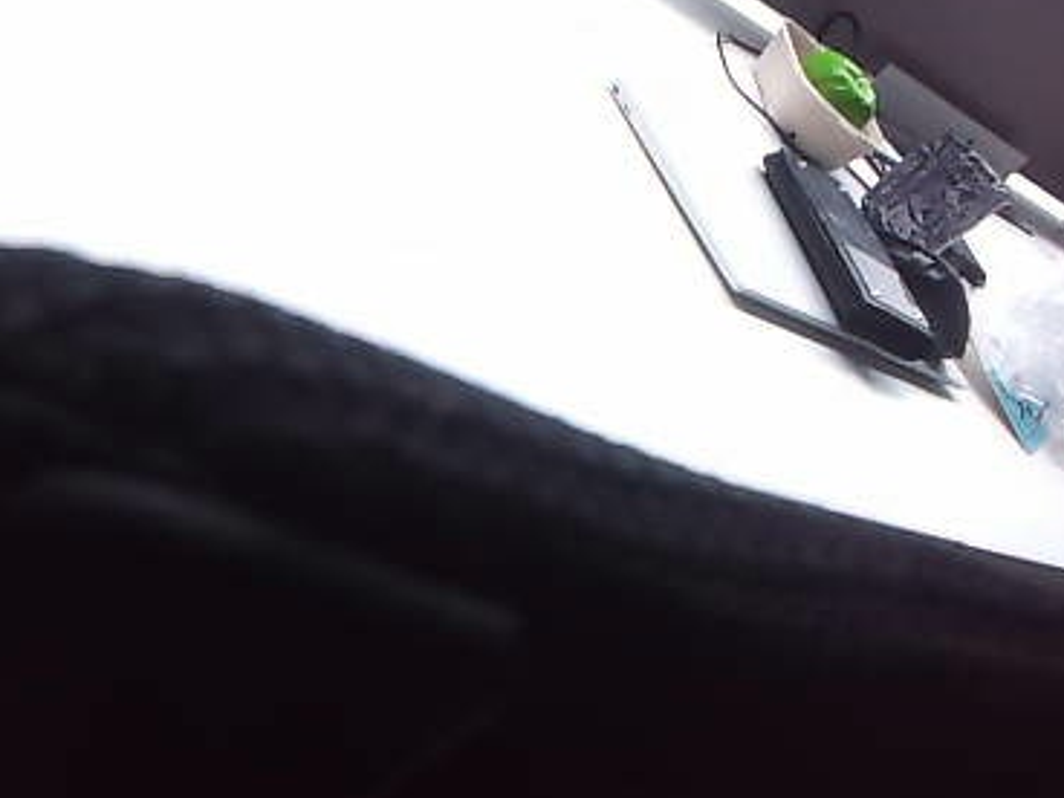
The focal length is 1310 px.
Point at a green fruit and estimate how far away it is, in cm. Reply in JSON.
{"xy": [848, 88], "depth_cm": 125.0}
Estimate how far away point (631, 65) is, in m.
1.063
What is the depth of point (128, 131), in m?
0.514
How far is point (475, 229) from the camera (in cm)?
66.5
